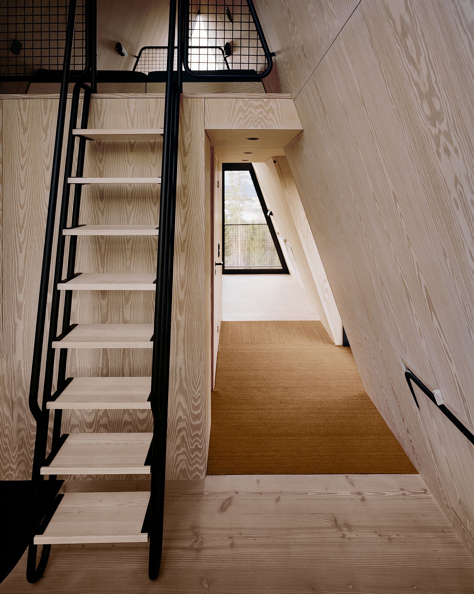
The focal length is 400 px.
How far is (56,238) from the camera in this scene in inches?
95.0

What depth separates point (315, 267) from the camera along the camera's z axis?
492cm

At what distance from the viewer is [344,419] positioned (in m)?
3.23

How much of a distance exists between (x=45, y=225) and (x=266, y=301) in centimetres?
532

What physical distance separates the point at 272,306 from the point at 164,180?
524cm

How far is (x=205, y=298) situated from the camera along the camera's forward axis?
246cm

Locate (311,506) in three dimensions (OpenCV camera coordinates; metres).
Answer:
(0.41, 1.17, 2.26)

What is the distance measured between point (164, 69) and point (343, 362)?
210 inches

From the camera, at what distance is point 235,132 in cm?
244

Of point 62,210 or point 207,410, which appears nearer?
point 62,210

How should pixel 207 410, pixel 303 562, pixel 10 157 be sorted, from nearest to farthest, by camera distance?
pixel 303 562 → pixel 10 157 → pixel 207 410

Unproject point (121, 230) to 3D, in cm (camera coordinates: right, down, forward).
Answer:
(-58, -33, 202)

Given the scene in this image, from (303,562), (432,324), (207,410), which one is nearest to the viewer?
(432,324)

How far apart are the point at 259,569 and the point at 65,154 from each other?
243 cm

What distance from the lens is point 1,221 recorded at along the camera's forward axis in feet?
7.75

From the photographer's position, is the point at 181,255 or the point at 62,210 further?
the point at 181,255

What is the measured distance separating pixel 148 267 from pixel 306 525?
5.48 ft

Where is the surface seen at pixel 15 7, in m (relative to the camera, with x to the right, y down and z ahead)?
(-1.78, -2.32, 3.25)

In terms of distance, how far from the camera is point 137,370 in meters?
2.48

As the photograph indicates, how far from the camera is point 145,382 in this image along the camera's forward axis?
7.16 ft

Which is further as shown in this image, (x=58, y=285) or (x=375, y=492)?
(x=375, y=492)

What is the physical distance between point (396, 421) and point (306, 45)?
233cm

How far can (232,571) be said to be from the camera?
6.09ft
